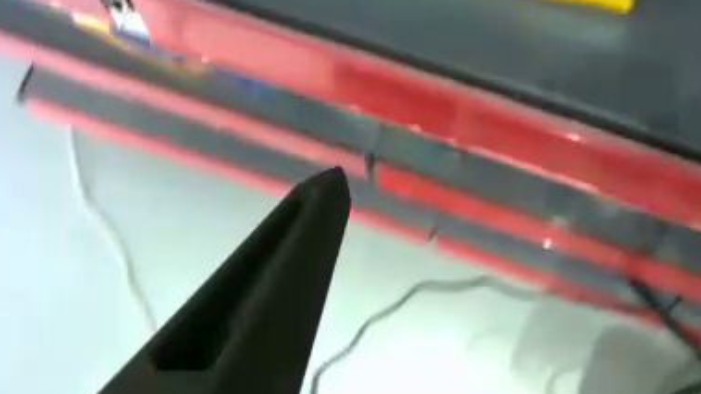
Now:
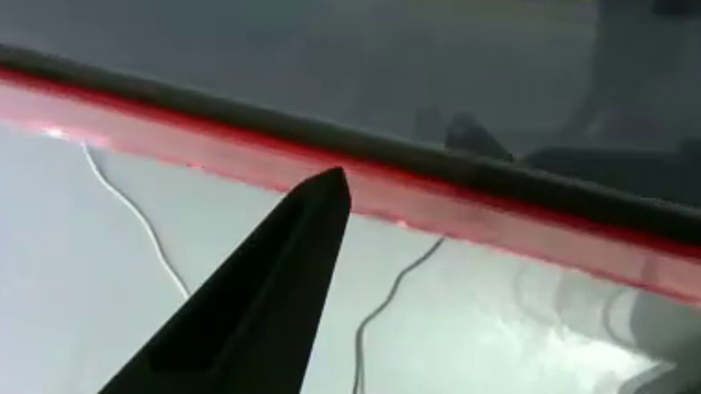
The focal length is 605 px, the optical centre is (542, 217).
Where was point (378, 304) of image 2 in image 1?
[340, 349]
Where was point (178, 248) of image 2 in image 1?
[150, 273]
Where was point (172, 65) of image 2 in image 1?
[359, 22]
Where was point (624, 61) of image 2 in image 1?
[641, 50]
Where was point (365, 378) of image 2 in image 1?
out of view
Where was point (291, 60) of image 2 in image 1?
[438, 27]
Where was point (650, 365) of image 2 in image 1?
out of view
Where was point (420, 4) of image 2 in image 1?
[524, 5]
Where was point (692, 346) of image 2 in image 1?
out of view
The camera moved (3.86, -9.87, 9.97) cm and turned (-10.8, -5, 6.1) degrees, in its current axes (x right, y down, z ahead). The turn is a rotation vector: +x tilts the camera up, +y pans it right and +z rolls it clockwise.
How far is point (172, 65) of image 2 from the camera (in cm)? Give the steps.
In image 1: (359, 22)
Lens distortion: small
Without the rotation = (359, 22) rotated by (10.8, 5, -6.1) degrees = (376, -87)
Parallax in x = 376 - 172 = 204 px
Pixels from centre = 376 - 542 = -166 px
Depth = (focal length * move right - pixels from centre * move ahead) / parallax = (605 * 3.86 - (-166) * 9.97) / 204 = (2335.3 - (-1655.02)) / 204 = 3990.32 / 204 = 19.6 cm
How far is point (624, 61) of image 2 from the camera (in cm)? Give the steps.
In image 1: (641, 50)
Lens distortion: small
Without the rotation = (641, 50) rotated by (10.8, 5, -6.1) degrees = (679, -99)
Parallax in y = -99 - 61 = -160 px
Pixels from centre = -99 - 217 = -316 px
Depth = (focal length * move down - pixels from centre * move ahead) / parallax = (605 * (-9.87) - (-316) * 9.97) / (-160) = (-5971.35 - (-3150.52)) / (-160) = -2820.83 / (-160) = 17.6 cm
